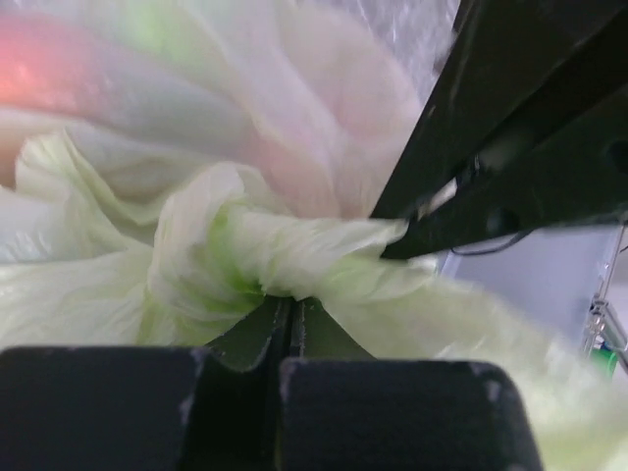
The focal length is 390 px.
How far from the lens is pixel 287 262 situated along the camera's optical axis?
110 mm

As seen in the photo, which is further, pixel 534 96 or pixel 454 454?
pixel 534 96

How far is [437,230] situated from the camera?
111 millimetres

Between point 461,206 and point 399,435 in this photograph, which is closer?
point 399,435

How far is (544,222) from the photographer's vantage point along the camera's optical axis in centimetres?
8.6

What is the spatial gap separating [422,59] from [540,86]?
0.339 m

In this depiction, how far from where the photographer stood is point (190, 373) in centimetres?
3.4

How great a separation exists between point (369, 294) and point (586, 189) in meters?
0.059

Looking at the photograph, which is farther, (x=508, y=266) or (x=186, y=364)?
(x=508, y=266)

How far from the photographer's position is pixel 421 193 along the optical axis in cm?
11.0

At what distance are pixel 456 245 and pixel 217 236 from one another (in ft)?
0.231

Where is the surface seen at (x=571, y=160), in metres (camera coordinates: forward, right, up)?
(0.073, 0.050, 0.015)

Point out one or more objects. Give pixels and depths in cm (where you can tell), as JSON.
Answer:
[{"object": "knot", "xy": [221, 245], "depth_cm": 11.7}, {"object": "bag", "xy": [324, 265]}]

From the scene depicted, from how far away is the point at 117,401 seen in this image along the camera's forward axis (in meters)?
0.031

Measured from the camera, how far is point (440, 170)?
101 mm

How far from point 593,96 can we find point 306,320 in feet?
0.246

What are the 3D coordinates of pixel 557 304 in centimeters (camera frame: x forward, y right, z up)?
(60.0, 38.7, -10.5)

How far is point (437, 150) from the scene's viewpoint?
0.099 metres
